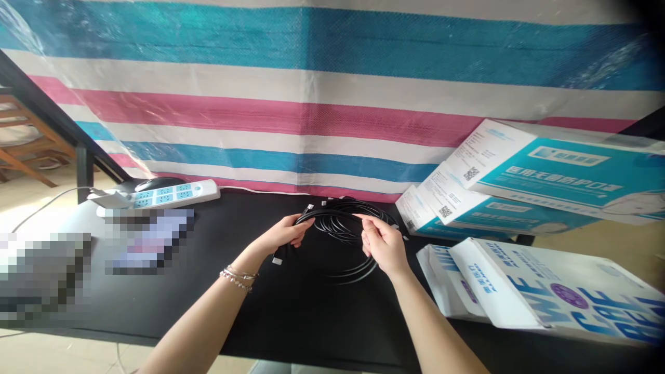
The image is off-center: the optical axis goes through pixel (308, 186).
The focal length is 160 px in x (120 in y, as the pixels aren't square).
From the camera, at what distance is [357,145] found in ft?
1.176

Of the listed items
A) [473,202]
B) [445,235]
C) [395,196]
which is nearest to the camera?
[473,202]

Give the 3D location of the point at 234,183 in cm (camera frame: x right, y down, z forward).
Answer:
(-22.5, -1.3, 49.6)

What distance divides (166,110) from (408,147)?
49.9 centimetres

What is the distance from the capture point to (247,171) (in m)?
0.444

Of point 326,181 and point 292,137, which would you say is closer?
point 292,137

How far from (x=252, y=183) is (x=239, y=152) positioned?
0.439 feet

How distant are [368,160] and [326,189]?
16.6 cm

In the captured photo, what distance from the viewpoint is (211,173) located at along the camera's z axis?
1.531 ft

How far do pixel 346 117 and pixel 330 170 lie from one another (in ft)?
0.548

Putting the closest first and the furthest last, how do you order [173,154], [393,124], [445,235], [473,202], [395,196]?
[473,202]
[393,124]
[445,235]
[173,154]
[395,196]

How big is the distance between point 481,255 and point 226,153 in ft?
1.786

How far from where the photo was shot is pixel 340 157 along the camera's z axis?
1.293 feet

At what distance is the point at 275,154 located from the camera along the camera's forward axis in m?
0.386

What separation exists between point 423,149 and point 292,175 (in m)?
0.314

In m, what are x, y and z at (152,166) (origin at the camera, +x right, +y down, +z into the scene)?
(-0.458, -0.076, 0.478)

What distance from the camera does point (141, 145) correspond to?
15.79 inches

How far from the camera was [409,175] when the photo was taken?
41.4 cm

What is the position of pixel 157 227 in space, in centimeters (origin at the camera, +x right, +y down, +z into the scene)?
(-31.8, 11.5, 34.3)

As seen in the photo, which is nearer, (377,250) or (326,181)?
(377,250)

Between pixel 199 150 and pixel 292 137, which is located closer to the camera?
pixel 292 137

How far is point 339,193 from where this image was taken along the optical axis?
49.0 cm

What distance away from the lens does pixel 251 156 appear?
404 millimetres
